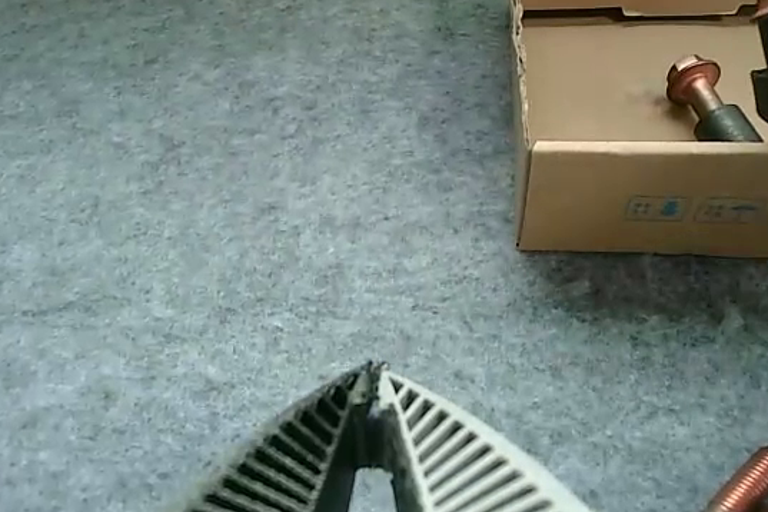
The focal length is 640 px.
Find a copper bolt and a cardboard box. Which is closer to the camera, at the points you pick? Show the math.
Copper bolt: at (692, 76), depth: about 25.0 cm
Cardboard box: at (617, 176), depth: about 19.3 cm
Comparison: 19.3 < 25.0
Closer: cardboard box
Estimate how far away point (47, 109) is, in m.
0.29
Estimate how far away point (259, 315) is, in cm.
22.5
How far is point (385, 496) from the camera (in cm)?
18.8
